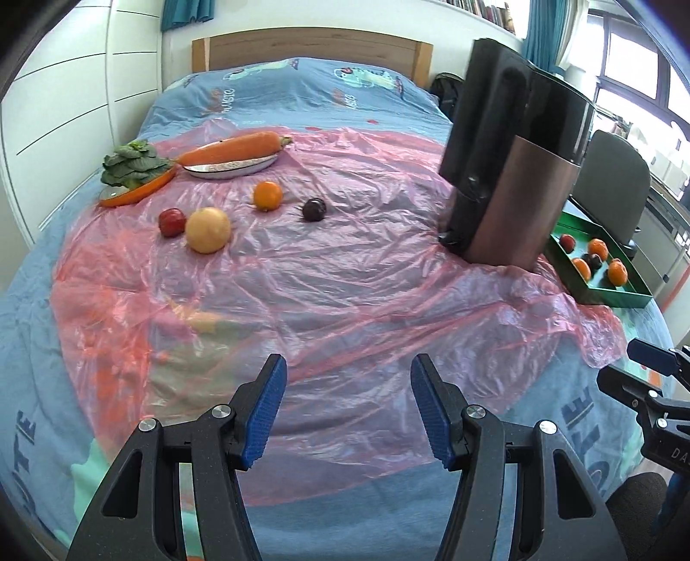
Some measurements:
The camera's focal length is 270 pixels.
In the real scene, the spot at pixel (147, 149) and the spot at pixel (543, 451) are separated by 591 millimetres, point to point.
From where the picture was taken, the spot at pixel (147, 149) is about 329 millimetres away.
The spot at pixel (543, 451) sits 50 millimetres from the camera.
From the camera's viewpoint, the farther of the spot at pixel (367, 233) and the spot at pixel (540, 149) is the spot at pixel (367, 233).
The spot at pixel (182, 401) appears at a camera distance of 142 millimetres.
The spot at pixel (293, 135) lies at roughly 481 millimetres from the camera.
